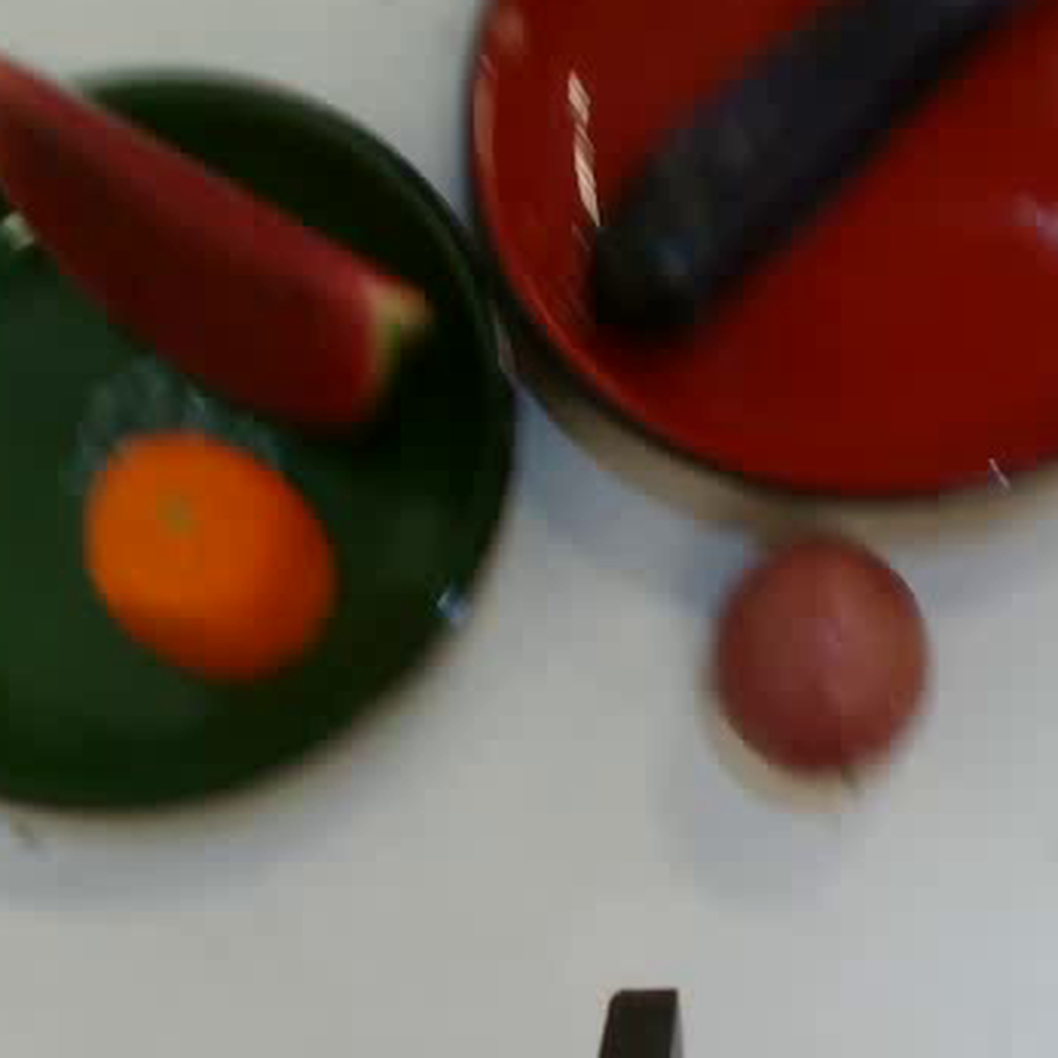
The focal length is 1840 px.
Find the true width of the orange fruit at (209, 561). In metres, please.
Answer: 0.071 m
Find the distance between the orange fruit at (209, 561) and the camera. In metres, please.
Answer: 0.499 m
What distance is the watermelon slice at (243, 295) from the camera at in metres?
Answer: 0.510 m
